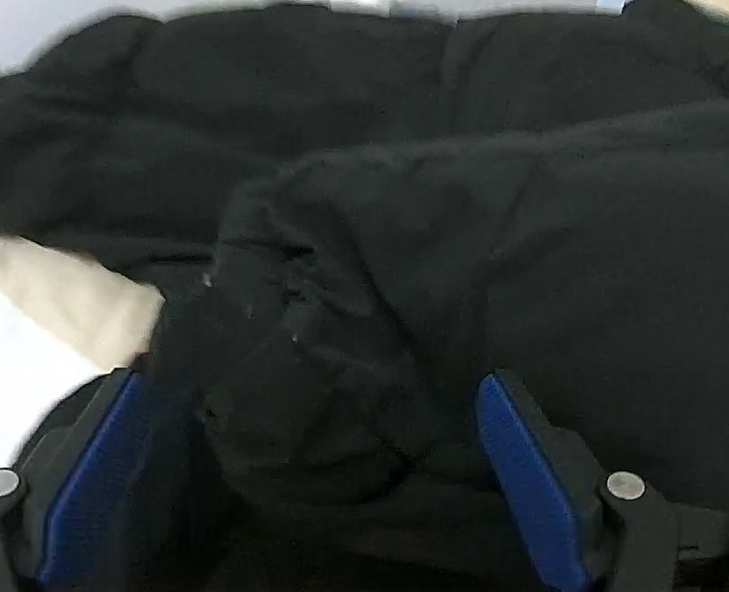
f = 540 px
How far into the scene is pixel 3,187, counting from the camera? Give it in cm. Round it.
29

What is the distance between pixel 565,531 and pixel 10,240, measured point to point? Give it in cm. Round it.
37

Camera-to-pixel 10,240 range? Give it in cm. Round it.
31

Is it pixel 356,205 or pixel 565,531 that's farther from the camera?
pixel 356,205

